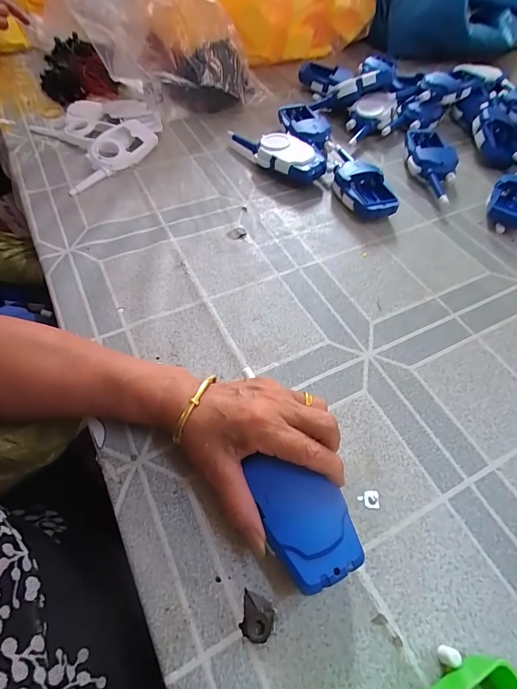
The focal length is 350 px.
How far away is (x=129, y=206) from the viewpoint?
0.446 metres

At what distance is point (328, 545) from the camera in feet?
0.753

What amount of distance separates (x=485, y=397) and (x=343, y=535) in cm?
19.4

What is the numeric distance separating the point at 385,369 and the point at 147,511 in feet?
0.790

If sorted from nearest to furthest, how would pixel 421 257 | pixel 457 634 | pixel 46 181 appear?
pixel 457 634 → pixel 421 257 → pixel 46 181

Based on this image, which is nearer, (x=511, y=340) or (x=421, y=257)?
(x=511, y=340)

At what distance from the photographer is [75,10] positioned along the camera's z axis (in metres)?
0.431

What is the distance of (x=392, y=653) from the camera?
0.751 ft

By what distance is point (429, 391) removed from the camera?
0.328 meters

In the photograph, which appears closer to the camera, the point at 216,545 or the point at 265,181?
the point at 216,545

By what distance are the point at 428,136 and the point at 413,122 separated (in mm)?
40

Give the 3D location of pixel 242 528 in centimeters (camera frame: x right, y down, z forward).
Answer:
(-1.1, 12.2, 23.5)

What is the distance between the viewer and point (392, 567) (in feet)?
0.831

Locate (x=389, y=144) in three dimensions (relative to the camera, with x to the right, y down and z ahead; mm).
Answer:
(195, -298, 527)

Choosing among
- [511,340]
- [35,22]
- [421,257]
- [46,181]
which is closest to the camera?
[511,340]

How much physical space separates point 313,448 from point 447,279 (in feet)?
0.900

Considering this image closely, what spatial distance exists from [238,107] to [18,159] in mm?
319

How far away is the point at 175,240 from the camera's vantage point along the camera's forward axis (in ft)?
1.391

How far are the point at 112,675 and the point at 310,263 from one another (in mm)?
388

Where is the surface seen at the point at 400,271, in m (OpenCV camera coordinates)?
(0.163, -0.084, 0.406)

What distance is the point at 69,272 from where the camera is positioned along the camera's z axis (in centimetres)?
38.8

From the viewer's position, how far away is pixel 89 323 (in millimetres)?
353
